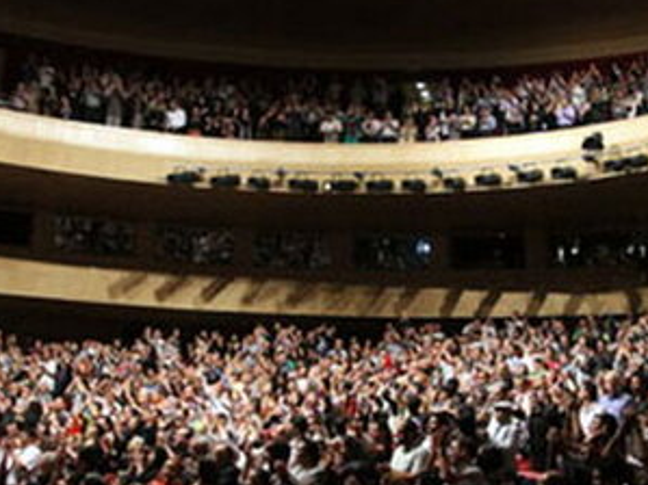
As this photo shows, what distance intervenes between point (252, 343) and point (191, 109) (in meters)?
6.41

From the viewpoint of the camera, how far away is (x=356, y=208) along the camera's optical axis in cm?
2135

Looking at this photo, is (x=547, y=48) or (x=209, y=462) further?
(x=547, y=48)

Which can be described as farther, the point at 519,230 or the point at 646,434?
the point at 519,230

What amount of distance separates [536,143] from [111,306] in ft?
28.1

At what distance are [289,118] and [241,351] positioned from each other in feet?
20.2

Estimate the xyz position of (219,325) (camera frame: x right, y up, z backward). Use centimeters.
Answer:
(-205, -165, -2245)

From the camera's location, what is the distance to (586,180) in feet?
61.2

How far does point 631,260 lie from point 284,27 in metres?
8.89

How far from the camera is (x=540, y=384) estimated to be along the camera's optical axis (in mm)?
11271

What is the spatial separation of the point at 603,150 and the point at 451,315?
16.0 ft

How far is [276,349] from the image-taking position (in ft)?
57.0

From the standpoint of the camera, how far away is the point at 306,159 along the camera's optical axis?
69.8ft

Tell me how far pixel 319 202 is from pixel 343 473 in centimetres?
1299

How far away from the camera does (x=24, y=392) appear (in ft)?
49.3

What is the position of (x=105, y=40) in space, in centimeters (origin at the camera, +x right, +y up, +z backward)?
(-462, 430, -2403)

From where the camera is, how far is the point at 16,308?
21.7 meters

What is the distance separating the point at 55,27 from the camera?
23.6 metres

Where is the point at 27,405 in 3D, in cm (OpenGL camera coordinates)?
(-359, -198, -1384)

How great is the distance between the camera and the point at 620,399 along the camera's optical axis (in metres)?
9.25

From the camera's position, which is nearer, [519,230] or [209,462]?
[209,462]
